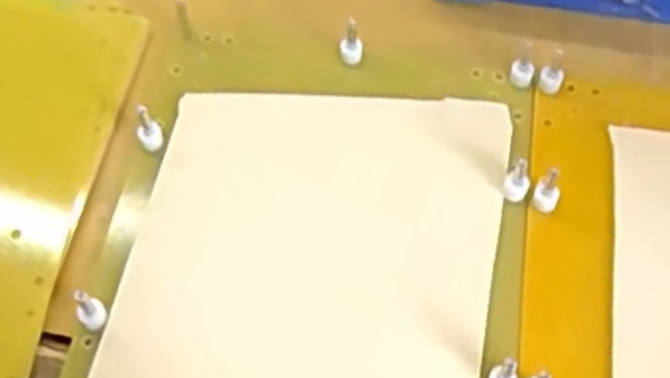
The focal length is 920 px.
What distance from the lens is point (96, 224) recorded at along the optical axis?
1.474 ft

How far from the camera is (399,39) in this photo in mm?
503

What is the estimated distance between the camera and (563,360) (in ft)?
1.359

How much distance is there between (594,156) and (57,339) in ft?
0.884

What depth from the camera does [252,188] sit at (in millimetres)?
457

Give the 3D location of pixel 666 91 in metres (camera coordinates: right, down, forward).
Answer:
(0.175, -0.052, 0.485)

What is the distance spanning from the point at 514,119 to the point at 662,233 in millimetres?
90

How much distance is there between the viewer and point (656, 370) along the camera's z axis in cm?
41.0

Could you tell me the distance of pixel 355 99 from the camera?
1.594ft

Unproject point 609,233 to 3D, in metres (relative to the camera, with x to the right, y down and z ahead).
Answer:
(0.130, 0.020, 0.442)

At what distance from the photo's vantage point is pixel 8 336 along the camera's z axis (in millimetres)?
415

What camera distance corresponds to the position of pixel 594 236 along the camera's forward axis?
1.450ft

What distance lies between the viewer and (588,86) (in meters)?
0.483

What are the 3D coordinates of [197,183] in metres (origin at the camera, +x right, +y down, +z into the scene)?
(-0.067, -0.004, 0.457)
